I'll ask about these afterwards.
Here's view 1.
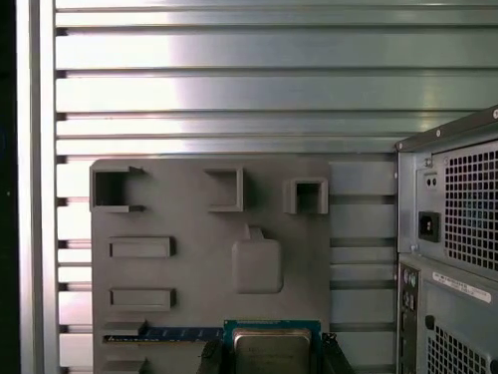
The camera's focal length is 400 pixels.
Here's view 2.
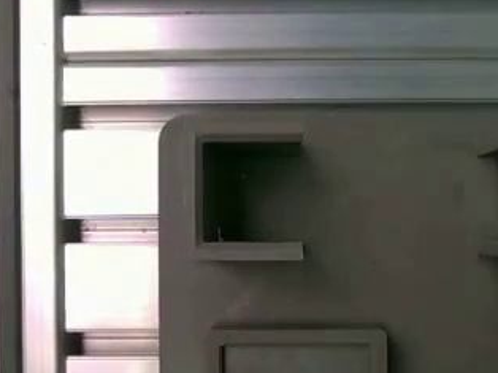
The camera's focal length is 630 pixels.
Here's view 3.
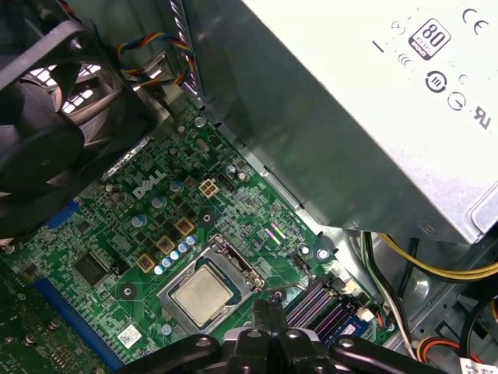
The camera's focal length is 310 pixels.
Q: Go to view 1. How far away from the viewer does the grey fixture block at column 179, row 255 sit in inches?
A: 14.2 inches
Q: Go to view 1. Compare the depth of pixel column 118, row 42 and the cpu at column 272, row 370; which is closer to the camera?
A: the cpu at column 272, row 370
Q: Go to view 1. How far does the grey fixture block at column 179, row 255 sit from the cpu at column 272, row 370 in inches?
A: 8.9 inches
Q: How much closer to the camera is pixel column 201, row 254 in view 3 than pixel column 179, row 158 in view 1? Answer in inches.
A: 6.1 inches
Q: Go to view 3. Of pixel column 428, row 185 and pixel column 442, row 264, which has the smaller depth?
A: pixel column 428, row 185
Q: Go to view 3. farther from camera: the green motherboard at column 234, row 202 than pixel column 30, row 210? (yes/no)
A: yes
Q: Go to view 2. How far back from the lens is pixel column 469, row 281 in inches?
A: 8.3 inches
